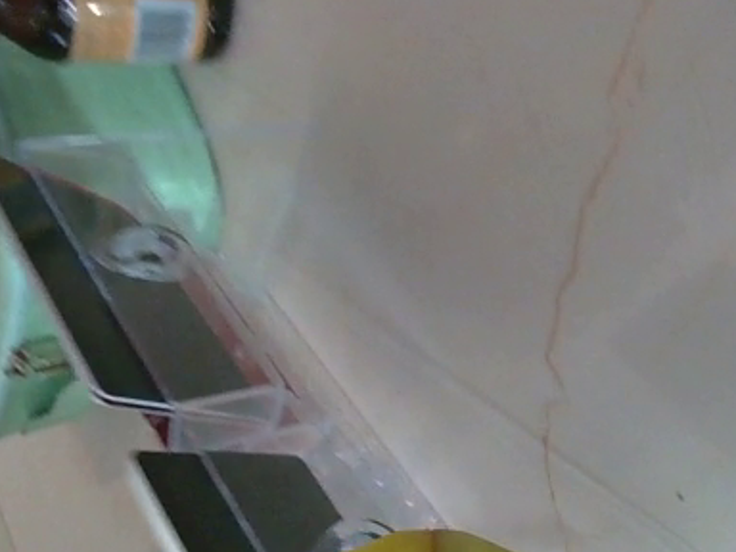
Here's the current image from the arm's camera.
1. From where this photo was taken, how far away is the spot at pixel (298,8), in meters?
0.265 meters.
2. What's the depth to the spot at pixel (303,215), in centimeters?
Roughly 28.8 centimeters.
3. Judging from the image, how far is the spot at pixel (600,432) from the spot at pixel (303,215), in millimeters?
About 141 millimeters, straight-line.
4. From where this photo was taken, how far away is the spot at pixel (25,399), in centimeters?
Approximately 38.3 centimeters.
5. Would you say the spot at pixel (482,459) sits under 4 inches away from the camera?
no
